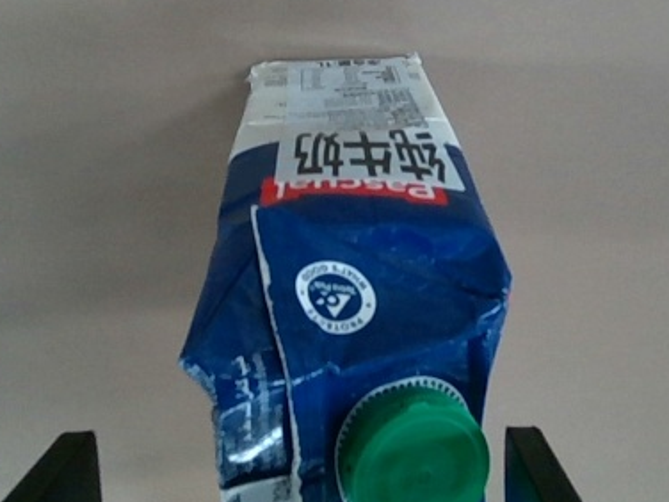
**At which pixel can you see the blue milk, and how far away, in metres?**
(354, 292), 0.146m

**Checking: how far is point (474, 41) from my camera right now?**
0.300m.

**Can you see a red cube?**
No.

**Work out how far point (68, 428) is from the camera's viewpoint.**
0.396m.

